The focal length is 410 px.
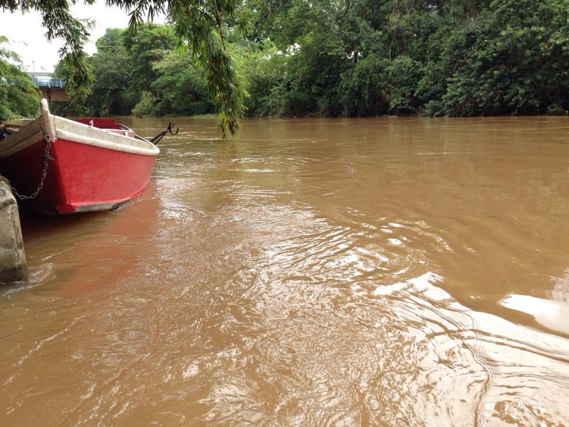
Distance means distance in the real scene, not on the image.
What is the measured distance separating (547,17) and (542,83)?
274cm

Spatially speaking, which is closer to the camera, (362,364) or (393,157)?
(362,364)

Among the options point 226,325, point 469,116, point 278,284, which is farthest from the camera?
point 469,116

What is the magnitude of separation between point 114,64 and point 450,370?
56563 mm

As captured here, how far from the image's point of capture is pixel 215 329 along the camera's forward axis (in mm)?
2068

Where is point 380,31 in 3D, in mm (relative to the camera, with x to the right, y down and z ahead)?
(6161, -11629, 26500)

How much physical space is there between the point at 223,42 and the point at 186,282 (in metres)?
3.12

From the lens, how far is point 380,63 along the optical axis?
2509 cm

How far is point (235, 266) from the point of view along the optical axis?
2900 mm

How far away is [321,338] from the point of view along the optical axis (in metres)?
1.96

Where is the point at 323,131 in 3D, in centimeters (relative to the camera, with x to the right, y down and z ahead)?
(142, -302, 1530)

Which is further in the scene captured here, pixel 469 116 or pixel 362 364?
pixel 469 116

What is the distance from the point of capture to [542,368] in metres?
1.66

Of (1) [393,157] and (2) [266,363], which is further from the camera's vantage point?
(1) [393,157]

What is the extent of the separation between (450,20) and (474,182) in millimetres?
22185

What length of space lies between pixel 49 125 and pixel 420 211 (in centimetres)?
345

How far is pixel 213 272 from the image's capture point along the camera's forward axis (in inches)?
110

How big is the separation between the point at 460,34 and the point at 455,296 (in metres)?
22.6

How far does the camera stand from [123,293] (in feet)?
8.30

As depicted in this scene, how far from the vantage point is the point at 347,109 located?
27219 mm

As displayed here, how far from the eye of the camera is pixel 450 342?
73.6 inches

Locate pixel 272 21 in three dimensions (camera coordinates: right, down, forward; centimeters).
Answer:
(-88, -1411, 3047)

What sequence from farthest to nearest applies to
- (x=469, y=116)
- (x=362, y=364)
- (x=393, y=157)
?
(x=469, y=116) → (x=393, y=157) → (x=362, y=364)
